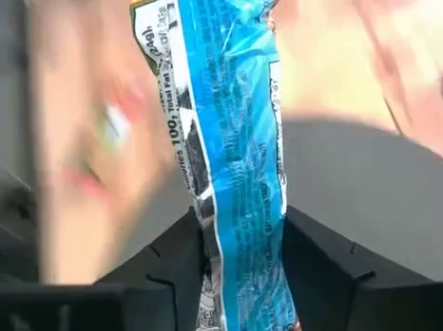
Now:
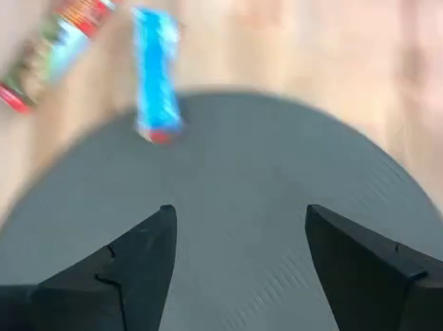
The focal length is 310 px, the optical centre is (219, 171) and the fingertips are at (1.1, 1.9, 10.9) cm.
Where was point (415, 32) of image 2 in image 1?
[377, 38]
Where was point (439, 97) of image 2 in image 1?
[415, 77]
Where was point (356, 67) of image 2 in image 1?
[345, 76]
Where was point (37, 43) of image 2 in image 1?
[91, 130]
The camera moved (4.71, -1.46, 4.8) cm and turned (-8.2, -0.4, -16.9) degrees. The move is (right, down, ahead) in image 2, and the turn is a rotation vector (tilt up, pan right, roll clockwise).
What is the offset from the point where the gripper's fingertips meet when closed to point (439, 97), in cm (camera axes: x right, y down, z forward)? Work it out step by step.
In image 1: (415, 77)
Lens distortion: small
With the camera's turn undone = (415, 77) rotated by (8.2, 0.4, 16.9) degrees = (453, 92)
Shift in x = 453 − 439 = 14 px
Pixels from centre = 453 − 219 = 234 px
Depth = (focal length × move right − pixels from centre × move ahead) ÷ shift = (310 × 4.71 − 234 × 4.8) ÷ 14 = (1460.1 − 1123.2) ÷ 14 = 336.9 ÷ 14 = 24.1 cm
Right of the camera ≈ 17.4 cm
Down from the camera ≈ -5.9 cm
Offset = (right, down, depth) − fingertips = (17.4, -5.9, 24.1) − (1.1, 1.9, 10.9) = (16.3, -7.8, 13.2) cm
Between the fingers? no
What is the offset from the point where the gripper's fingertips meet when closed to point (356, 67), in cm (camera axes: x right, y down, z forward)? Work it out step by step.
In image 1: (345, 76)
Lens distortion: small
With the camera's turn undone = (345, 76) rotated by (8.2, 0.4, 16.9) degrees = (384, 70)
Shift in x = 384 − 356 = 28 px
Pixels from centre = 384 − 219 = 165 px
Depth = (focal length × move right − pixels from centre × move ahead) ÷ shift = (310 × 4.71 − 165 × 4.8) ÷ 28 = (1460.1 − 792) ÷ 28 = 668.1 ÷ 28 = 23.9 cm
Right of the camera ≈ 10.7 cm
Down from the camera ≈ -8.1 cm
Offset = (right, down, depth) − fingertips = (10.7, -8.1, 23.9) − (1.1, 1.9, 10.9) = (9.6, -10.0, 13.0) cm
Between the fingers? no
